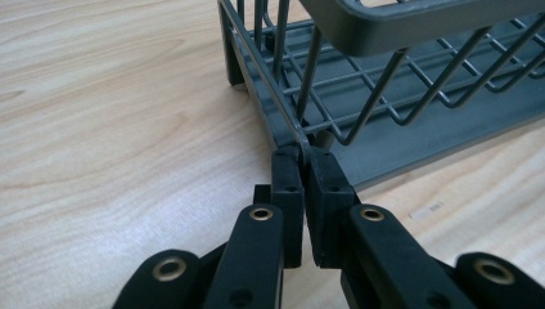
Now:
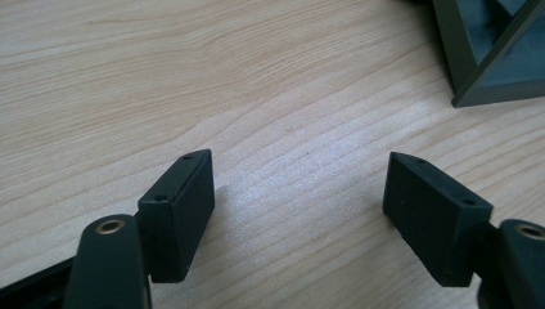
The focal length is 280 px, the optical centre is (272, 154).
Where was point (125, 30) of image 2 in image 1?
[33, 199]
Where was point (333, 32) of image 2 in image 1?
hidden
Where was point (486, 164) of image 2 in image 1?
out of view
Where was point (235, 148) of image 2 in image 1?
out of view
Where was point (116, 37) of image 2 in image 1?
[21, 212]
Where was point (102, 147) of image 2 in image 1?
out of view
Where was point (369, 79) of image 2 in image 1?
hidden
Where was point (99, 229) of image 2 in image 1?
on the gripper
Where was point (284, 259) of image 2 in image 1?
out of view
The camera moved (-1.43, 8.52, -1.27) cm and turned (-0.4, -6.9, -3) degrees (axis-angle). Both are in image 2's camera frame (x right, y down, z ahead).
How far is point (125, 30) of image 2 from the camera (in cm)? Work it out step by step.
In image 1: (33, 199)
Lens distortion: small
With the camera's turn undone = (33, 199) rotated by (0.4, 6.9, 3) degrees = (85, 183)
Disparity in y = 183 - 30 = 153 px
Pixels from centre = 183 - 154 = 29 px
Depth = (focal length × move down - pixels from centre × move ahead) / disparity = (280 × 8.52 - 29 × (-1.27)) / 153 = (2385.6 - (-36.83)) / 153 = 2422.43 / 153 = 15.8 cm
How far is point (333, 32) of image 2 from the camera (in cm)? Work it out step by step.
In image 1: hidden, so can't triangulate
Depth ≈ 15.7 cm
